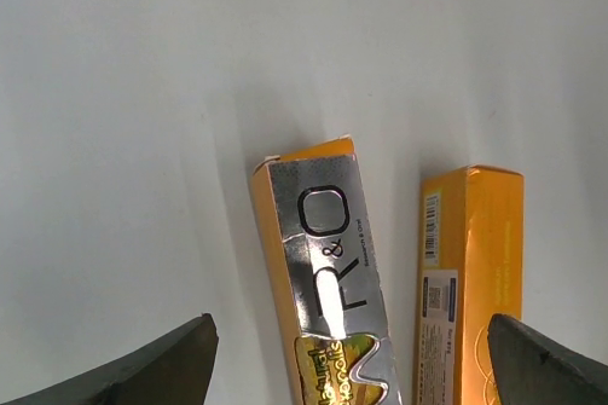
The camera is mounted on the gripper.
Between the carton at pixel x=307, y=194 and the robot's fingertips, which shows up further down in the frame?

The robot's fingertips

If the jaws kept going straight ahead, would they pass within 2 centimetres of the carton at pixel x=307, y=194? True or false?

False

